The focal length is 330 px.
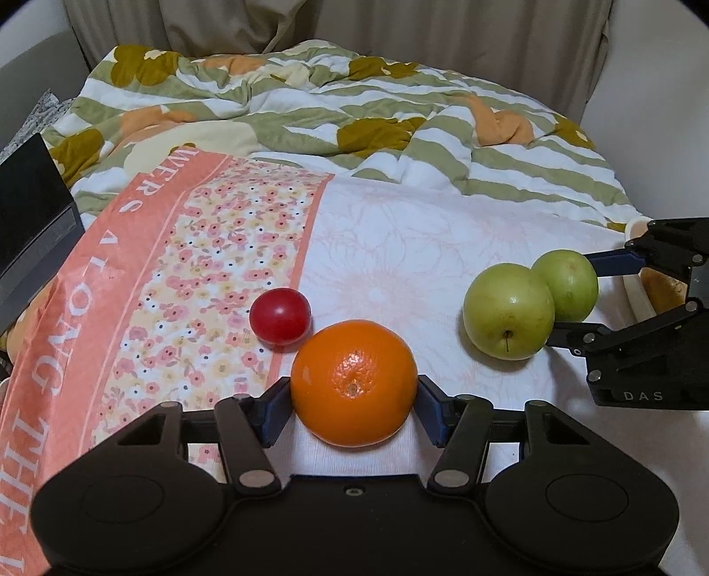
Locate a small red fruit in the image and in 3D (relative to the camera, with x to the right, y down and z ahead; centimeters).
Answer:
[280, 316], at (-3.8, 0.4, 16.7)

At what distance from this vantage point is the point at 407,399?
0.438 feet

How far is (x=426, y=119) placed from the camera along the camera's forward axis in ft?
2.095

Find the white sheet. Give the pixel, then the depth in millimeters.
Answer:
(421, 248), 227 millimeters

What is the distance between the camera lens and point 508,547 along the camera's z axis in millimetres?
40

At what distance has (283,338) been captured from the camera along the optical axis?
0.170 m

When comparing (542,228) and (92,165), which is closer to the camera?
(542,228)

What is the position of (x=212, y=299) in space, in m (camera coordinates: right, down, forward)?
(-0.090, -0.006, 0.195)

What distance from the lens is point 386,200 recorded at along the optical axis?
0.823 feet

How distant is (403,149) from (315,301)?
0.466 m

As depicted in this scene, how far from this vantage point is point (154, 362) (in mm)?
170

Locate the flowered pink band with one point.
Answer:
[213, 284]

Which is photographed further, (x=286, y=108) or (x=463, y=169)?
(x=286, y=108)

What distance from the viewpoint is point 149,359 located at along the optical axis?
171 millimetres

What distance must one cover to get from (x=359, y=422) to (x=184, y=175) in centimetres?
27.2

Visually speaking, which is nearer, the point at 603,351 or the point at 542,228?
the point at 603,351

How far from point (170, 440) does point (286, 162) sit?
0.563 metres

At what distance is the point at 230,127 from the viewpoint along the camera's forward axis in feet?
1.829

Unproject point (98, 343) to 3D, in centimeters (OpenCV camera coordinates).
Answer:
(-17.0, 2.3, 17.0)
